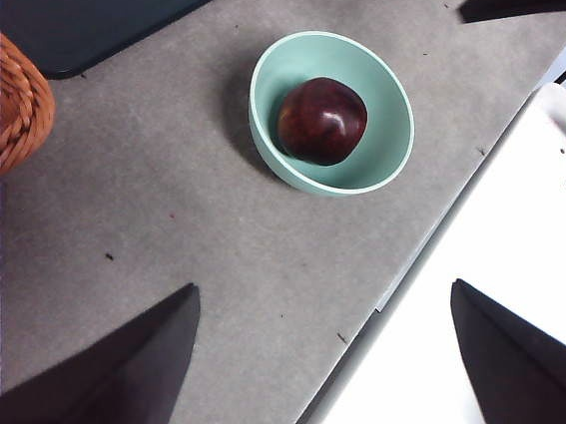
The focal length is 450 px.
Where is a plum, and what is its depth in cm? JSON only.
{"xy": [321, 121], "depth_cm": 29.5}
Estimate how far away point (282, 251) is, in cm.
31.6
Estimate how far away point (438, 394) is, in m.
0.327
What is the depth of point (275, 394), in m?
0.285
